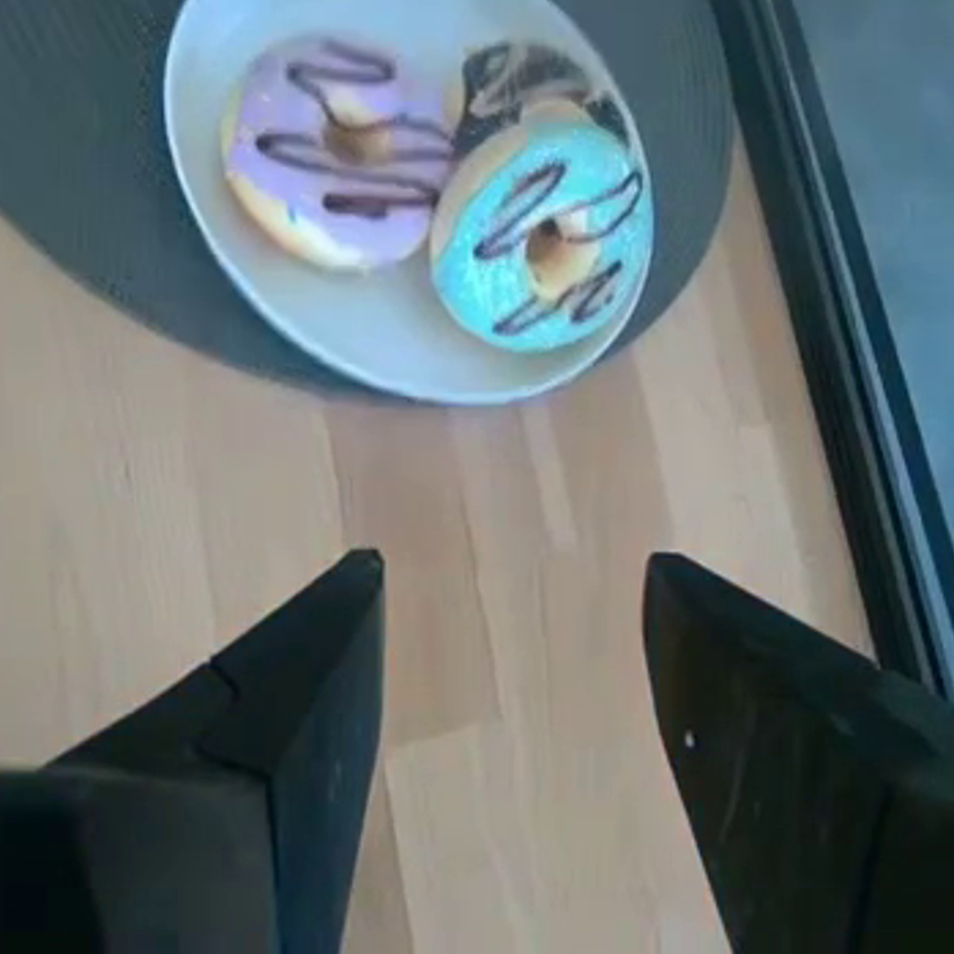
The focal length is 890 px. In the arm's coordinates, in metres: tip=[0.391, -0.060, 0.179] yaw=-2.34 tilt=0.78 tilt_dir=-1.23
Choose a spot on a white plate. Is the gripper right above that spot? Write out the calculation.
White plate: pixel (364, 321)
Where the gripper would land: (229, 700)
Error right in the picture ~ 0.033 m
Error up in the picture ~ 0.130 m
Picture right, in the arm's axes = (cos(yaw), sin(yaw)) = (cos(-2.34), sin(-2.34)) = (-0.696, -0.718)
Picture up, in the arm's axes = (-sin(yaw), cos(yaw)) = (0.718, -0.696)
Move = error right * picture right + error up * picture up = 0.033 * (-0.696, -0.718) + 0.130 * (0.718, -0.696) = (0.070, -0.114) m
Target = tip + move = (0.391, -0.060) + (0.070, -0.114) = (0.461, -0.174) m
Length of the move = sqrt(0.070**2 + (-0.114)**2) = 0.134 m
Lined up (within 0.02 m)? 0.134 >= 0.02, so no
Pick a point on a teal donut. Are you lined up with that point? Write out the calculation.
Teal donut: pixel (564, 192)
Where the gripper would land: (229, 700)
Error right in the picture ~ 0.085 m
Error up in the picture ~ 0.165 m
Picture right, in the arm's axes = (cos(yaw), sin(yaw)) = (cos(-2.34), sin(-2.34)) = (-0.696, -0.718)
Picture up, in the arm's axes = (-sin(yaw), cos(yaw)) = (0.718, -0.696)
Move = error right * picture right + error up * picture up = 0.085 * (-0.696, -0.718) + 0.165 * (0.718, -0.696) = (0.059, -0.176) m
Target = tip + move = (0.391, -0.060) + (0.059, -0.176) = (0.450, -0.236) m
Length of the move = sqrt(0.059**2 + (-0.176)**2) = 0.186 m
Lined up (within 0.02 m)? 0.186 >= 0.02, so no
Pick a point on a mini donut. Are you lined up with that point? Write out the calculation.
Mini donut: pixel (334, 124)
Where the gripper would land: (229, 700)
Error right in the picture ~ 0.012 m
Error up in the picture ~ 0.187 m
Picture right, in the arm's axes = (cos(yaw), sin(yaw)) = (cos(-2.34), sin(-2.34)) = (-0.696, -0.718)
Picture up, in the arm's axes = (-sin(yaw), cos(yaw)) = (0.718, -0.696)
Move = error right * picture right + error up * picture up = 0.012 * (-0.696, -0.718) + 0.187 * (0.718, -0.696) = (0.126, -0.139) m
Target = tip + move = (0.391, -0.060) + (0.126, -0.139) = (0.517, -0.199) m
Length of the move = sqrt(0.126**2 + (-0.139)**2) = 0.188 m
Lined up (within 0.02 m)? 0.188 >= 0.02, so no
